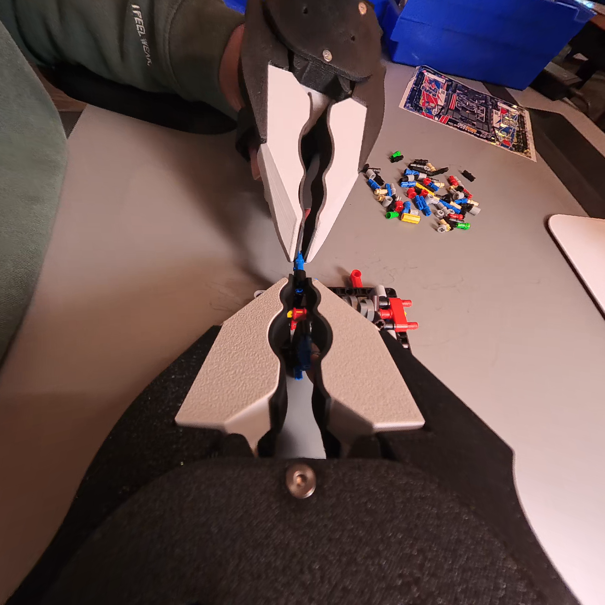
[request] what is distance of the point at (26, 383) to the camera
[centimetres] Digits only.
[reply] 13.4
[request] what is distance of the point at (152, 0) to the camera
[centimetres] Digits only.
[reply] 18.7
[request] what is distance of the point at (173, 287) to the camera
[centimetres] Digits only.
[reply] 17.4
